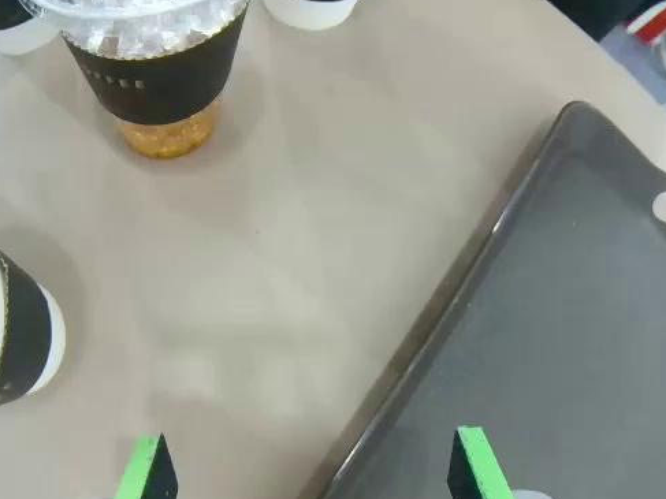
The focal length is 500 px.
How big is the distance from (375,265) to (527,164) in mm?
126

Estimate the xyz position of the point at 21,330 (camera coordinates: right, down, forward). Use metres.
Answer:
(-0.118, 0.028, 0.160)

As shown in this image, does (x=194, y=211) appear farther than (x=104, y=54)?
Yes

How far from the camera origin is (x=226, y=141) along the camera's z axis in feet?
0.871

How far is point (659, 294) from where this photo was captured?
0.299 meters

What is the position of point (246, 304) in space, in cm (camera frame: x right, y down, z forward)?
(-4.4, 2.7, 24.8)

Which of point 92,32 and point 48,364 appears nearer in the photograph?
point 92,32

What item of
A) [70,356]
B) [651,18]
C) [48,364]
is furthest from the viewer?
[651,18]

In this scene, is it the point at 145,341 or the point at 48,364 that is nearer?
the point at 48,364

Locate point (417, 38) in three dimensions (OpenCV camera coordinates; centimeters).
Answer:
(5.4, -14.1, 30.8)

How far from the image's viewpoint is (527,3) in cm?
34.1

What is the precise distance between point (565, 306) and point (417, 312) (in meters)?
0.098

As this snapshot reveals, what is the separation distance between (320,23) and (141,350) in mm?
216

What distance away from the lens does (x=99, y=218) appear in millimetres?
243

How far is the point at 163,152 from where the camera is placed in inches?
9.62

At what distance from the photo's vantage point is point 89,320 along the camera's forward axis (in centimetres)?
23.0

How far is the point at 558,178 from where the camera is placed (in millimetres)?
299

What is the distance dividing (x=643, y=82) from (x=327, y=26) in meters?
1.974

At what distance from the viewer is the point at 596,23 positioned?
1.407 feet

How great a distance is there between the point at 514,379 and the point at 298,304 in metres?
0.129

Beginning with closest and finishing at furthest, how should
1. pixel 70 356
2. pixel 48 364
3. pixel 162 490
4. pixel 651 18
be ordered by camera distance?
pixel 162 490 → pixel 48 364 → pixel 70 356 → pixel 651 18

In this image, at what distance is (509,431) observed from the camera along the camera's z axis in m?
0.254

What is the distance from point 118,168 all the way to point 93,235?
1.52 inches
